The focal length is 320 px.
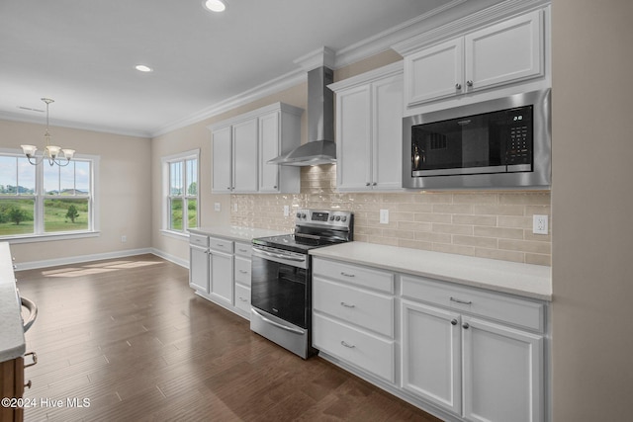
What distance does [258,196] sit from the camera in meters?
4.34

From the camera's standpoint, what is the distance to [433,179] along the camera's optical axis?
7.12 ft

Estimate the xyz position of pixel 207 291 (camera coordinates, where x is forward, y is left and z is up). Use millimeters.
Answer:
(3959, 1369, -1003)

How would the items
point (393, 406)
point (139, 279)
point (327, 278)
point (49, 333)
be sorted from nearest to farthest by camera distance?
point (393, 406) < point (327, 278) < point (49, 333) < point (139, 279)

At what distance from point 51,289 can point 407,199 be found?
5051 mm

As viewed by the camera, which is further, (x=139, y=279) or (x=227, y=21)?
(x=139, y=279)

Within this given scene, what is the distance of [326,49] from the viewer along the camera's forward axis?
124 inches

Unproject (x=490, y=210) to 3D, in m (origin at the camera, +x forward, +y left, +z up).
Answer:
(2.27, -1.25, 0.01)

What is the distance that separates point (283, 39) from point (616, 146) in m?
2.60

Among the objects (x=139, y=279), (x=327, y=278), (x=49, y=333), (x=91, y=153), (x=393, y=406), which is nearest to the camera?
(x=393, y=406)

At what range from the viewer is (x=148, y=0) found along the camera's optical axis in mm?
2359

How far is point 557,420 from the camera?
1.46 m

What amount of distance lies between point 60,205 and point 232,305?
15.9ft

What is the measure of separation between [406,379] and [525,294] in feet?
3.11

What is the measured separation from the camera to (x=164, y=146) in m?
6.66

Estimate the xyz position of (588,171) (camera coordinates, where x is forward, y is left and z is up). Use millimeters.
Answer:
(1394, -1201, 174)

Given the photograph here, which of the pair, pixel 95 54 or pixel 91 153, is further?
pixel 91 153

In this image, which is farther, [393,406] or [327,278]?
[327,278]

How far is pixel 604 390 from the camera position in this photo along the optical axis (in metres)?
1.36

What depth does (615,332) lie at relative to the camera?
133 cm

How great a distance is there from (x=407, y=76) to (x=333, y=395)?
232cm

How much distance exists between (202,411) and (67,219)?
6031 mm

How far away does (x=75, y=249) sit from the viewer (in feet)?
20.4
